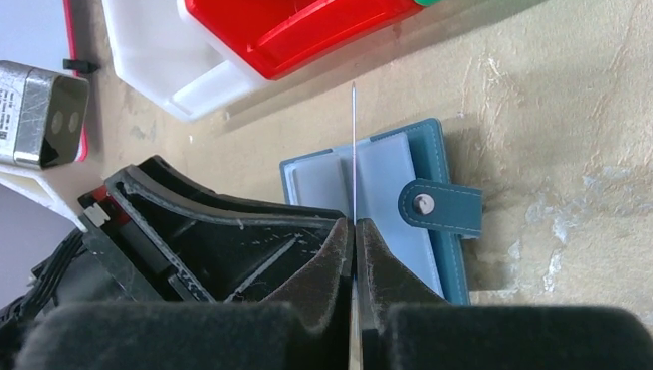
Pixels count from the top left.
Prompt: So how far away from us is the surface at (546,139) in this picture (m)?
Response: Looks like 0.197 metres.

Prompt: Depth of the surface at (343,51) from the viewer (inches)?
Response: Its depth is about 11.0 inches.

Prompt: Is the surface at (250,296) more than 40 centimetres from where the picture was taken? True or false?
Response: False

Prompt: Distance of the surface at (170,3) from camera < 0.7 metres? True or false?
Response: True

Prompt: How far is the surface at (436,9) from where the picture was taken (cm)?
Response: Roughly 22.8 centimetres.

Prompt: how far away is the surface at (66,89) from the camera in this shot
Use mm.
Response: Maybe 199 millimetres.

